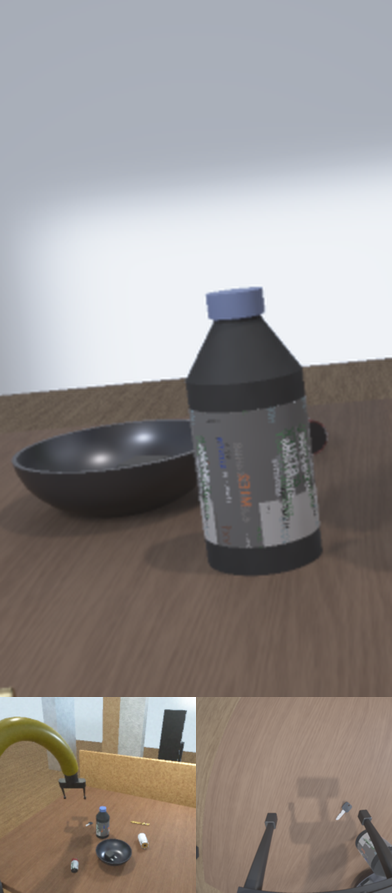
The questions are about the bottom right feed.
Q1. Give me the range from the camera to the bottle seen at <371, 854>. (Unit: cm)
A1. It's about 19.3cm away.

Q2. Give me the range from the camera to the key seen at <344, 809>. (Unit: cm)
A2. It's about 25.4cm away.

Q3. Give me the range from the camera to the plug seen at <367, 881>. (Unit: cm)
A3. It's about 26.6cm away.

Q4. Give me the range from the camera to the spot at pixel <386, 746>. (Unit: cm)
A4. It's about 22.8cm away.

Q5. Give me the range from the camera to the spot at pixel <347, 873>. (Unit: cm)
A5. It's about 28.7cm away.

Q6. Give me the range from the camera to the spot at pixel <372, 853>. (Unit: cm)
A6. It's about 19.1cm away.

